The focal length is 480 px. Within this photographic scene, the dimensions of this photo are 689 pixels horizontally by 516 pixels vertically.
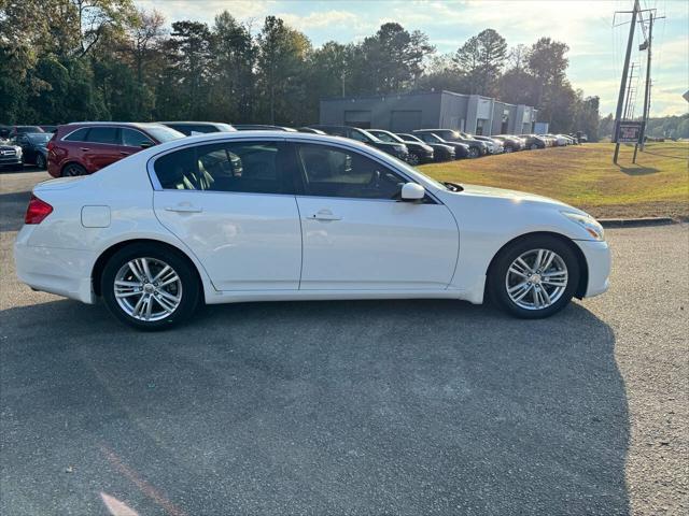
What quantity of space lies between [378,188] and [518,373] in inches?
71.2

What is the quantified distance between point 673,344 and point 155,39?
61500 mm

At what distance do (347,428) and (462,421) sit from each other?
2.24 feet

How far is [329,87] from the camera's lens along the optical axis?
68.8 metres

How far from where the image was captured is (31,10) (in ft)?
76.1

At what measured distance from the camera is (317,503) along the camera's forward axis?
2.22 metres

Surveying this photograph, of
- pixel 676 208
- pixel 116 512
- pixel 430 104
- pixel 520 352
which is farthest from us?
pixel 430 104

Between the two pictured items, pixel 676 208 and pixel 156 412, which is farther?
pixel 676 208

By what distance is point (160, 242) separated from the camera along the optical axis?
12.9 ft

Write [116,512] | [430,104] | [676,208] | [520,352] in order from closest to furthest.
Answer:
[116,512], [520,352], [676,208], [430,104]

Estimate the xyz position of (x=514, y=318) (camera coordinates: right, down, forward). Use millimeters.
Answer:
(1516, 544, 4293)

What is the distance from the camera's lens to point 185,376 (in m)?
3.34

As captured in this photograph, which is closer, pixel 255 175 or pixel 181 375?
pixel 181 375

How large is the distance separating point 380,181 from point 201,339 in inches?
77.8

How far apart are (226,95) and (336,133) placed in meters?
43.8

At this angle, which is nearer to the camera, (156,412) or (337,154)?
(156,412)

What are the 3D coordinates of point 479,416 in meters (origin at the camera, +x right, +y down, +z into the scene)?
(0.81, 0.96, 2.89)

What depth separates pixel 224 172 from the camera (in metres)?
3.98

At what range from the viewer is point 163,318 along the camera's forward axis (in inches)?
158

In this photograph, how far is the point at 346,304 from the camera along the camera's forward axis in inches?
183

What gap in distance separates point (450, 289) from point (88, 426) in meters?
2.85

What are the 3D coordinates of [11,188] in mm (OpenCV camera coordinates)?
(-8871, -1849, 12781)

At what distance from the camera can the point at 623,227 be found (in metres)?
8.52
